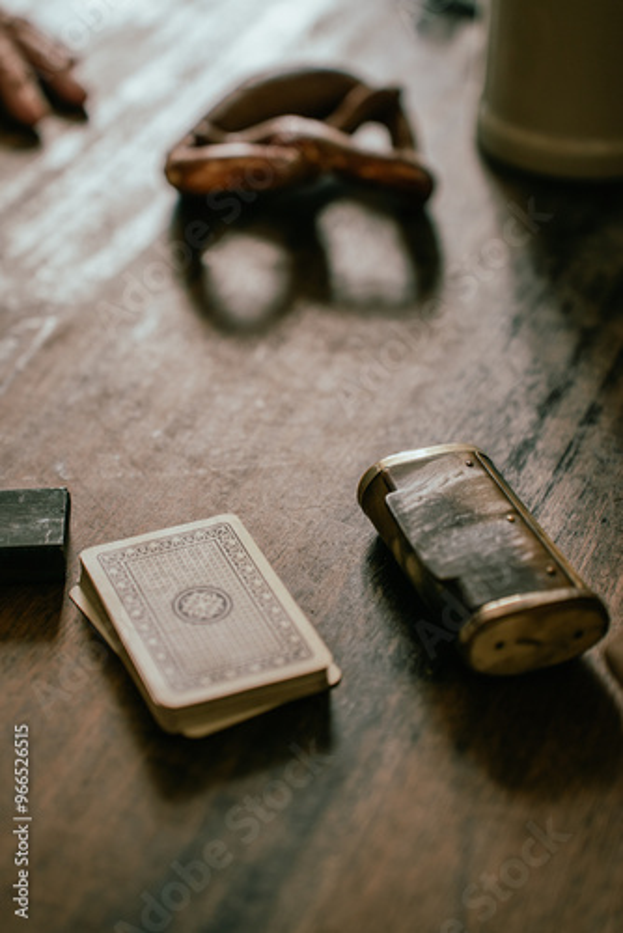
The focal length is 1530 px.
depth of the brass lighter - 49 centimetres.
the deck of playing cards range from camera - 49 centimetres.
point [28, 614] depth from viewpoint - 52 centimetres.
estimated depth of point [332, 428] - 60 centimetres.
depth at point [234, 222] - 73 centimetres.
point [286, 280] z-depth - 69 centimetres.
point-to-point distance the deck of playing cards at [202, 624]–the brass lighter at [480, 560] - 9 centimetres.
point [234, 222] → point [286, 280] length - 5 centimetres.
